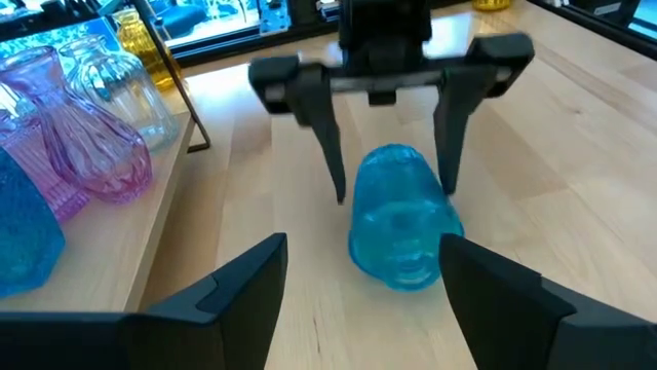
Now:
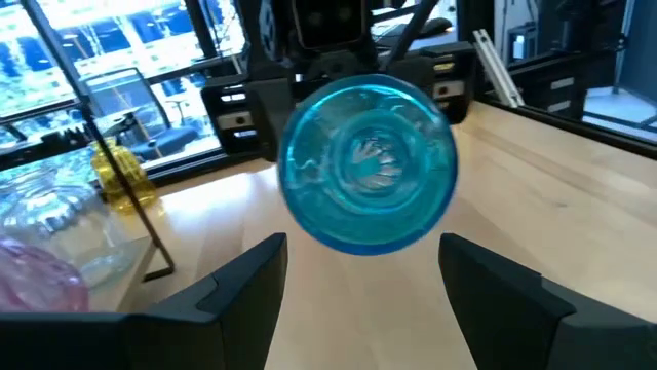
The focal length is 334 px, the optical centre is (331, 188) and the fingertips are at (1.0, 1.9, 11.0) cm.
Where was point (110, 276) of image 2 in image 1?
[163, 143]
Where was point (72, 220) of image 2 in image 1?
[126, 88]
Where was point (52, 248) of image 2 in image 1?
[114, 110]
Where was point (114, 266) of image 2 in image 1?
[165, 134]
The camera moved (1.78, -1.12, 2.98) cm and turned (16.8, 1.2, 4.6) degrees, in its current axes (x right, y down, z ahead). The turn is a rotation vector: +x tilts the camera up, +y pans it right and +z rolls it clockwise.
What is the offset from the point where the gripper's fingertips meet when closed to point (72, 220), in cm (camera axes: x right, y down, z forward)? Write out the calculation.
Match in image 1: (126, 88)
Lens distortion: small
Corrected for the turn = (126, 88) rotated by (-16.8, -1.2, -4.6) degrees = (120, 204)
Parallax in x = 120 − 72 = 48 px
Pixels from centre = 120 − 331 = -211 px
Depth = (focal length × move right − pixels from centre × move ahead) / parallax = (334 × 1.78 − (-211) × 2.98) / 48 = (594.52 − (-628.78)) / 48 = 1223.3 / 48 = 25.5 cm
Right of the camera ≈ -20.1 cm
Down from the camera ≈ 2.4 cm
Offset = (right, down, depth) − fingertips = (-20.1, 2.4, 25.5) − (1.0, 1.9, 11.0) = (-21.1, 0.5, 14.5) cm
Between the fingers? no
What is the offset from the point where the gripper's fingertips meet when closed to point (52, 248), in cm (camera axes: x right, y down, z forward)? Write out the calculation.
Match in image 1: (114, 110)
Lens distortion: small
Corrected for the turn = (114, 110) rotated by (-16.8, -1.2, -4.6) degrees = (106, 227)
Parallax in x = 106 − 52 = 54 px
Pixels from centre = 106 − 331 = -225 px
Depth = (focal length × move right − pixels from centre × move ahead) / parallax = (334 × 1.78 − (-225) × 2.98) / 54 = (594.52 − (-670.5)) / 54 = 1265.02 / 54 = 23.4 cm
Right of the camera ≈ -19.8 cm
Down from the camera ≈ 4.2 cm
Offset = (right, down, depth) − fingertips = (-19.8, 4.2, 23.4) − (1.0, 1.9, 11.0) = (-20.8, 2.3, 12.4) cm
Between the fingers? no
